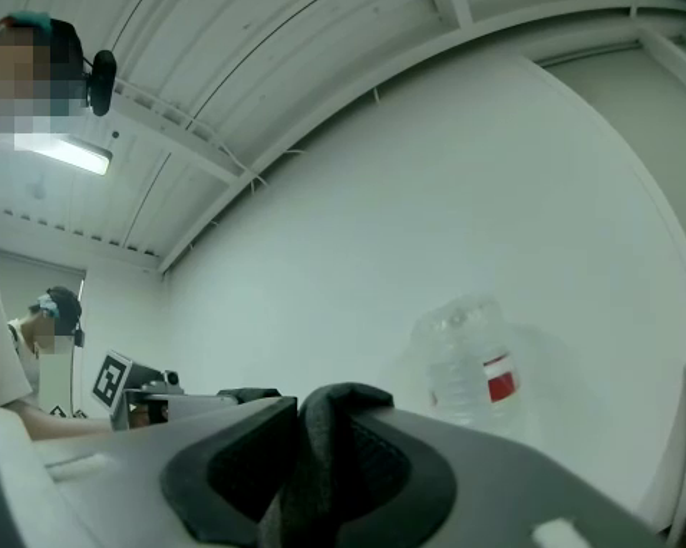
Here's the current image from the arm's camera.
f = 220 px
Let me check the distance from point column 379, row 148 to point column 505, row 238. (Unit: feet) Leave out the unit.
2.6

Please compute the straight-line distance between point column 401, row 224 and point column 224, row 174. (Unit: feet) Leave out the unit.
4.6

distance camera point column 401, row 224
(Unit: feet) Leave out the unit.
3.2

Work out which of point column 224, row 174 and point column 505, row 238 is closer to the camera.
point column 505, row 238

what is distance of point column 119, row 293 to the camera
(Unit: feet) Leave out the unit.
6.1

